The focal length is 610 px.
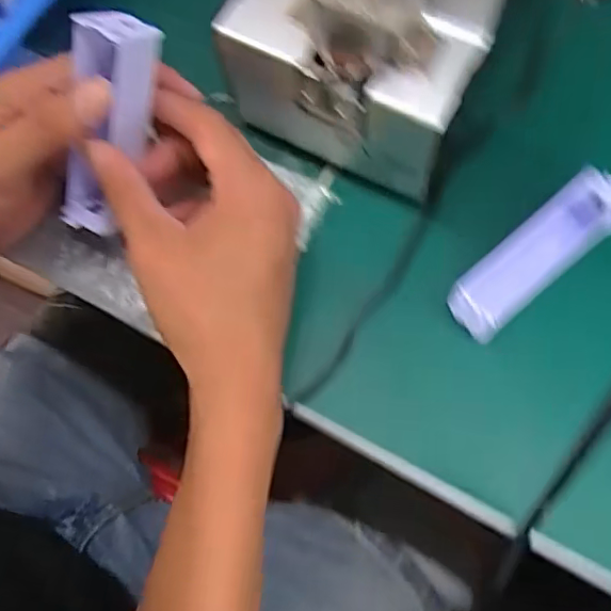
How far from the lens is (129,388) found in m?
0.638

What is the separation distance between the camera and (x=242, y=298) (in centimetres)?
26.1

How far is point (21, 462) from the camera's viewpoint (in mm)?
491

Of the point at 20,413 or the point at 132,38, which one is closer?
the point at 132,38

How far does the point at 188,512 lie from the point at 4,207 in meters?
0.167

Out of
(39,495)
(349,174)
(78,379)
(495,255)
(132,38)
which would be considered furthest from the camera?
(78,379)

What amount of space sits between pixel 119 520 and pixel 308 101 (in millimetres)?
334

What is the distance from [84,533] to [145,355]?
0.213m

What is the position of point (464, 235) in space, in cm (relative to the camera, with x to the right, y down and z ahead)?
(8.6, -3.8, 32.4)

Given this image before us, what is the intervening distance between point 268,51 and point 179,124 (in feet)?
0.180

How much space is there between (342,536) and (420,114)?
13.91 inches

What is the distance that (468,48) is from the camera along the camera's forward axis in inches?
11.04

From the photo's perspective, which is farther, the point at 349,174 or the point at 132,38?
the point at 349,174

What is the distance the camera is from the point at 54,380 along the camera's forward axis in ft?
1.754

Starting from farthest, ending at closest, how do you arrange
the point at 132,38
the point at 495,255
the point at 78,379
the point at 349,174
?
1. the point at 78,379
2. the point at 349,174
3. the point at 495,255
4. the point at 132,38

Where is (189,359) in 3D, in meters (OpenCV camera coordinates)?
(-0.050, 0.024, 0.267)

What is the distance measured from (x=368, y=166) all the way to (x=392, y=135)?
1.61 inches

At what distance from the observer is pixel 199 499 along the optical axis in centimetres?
28.0

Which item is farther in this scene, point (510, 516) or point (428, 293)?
point (428, 293)

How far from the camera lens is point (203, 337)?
262 mm

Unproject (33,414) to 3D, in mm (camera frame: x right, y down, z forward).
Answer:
(-222, 89, 511)

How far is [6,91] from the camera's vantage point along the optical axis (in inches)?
11.84

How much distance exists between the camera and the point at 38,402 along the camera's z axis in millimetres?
518
